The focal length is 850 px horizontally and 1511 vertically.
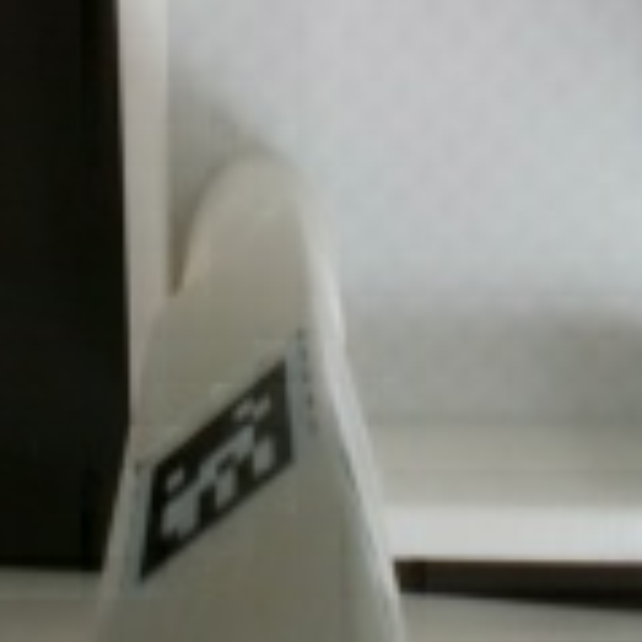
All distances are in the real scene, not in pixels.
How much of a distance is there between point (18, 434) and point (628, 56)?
0.144 metres

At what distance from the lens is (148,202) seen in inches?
6.93

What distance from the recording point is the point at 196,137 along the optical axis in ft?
0.605

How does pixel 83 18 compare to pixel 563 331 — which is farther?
pixel 563 331

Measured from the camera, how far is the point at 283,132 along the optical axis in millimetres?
186

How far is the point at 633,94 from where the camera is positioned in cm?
19.2

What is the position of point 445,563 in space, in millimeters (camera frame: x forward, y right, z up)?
(206, 30, -33)

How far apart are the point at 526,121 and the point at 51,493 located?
11.9 centimetres

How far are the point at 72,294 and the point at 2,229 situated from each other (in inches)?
0.67

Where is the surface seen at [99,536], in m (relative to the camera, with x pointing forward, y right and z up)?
(0.203, -0.054, -0.029)

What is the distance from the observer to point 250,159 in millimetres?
186

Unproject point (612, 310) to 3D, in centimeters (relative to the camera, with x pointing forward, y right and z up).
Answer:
(20.0, 6.6, 0.1)

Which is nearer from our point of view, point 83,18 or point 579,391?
point 83,18

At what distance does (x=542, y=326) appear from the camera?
199mm

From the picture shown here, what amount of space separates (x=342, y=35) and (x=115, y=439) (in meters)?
0.074

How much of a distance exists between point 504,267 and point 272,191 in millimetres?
54

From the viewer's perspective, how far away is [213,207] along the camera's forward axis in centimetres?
18.1

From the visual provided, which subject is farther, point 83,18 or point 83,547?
point 83,547

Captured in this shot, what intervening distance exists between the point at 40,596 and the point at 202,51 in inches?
3.22

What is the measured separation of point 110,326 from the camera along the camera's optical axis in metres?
0.193

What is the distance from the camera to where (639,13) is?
188mm
